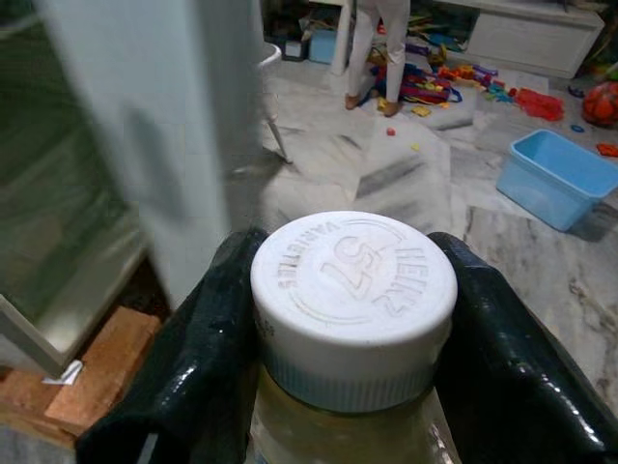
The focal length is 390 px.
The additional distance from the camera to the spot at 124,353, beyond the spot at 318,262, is 61.8 cm.
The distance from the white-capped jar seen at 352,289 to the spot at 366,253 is 1.0 cm.
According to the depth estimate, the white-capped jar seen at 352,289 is 6.5 cm from the camera.
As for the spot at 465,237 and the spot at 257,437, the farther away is the spot at 465,237.
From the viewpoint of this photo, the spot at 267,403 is 7.4 cm away.
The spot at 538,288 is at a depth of 105.0 cm.
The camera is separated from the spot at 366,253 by 7.3 cm.
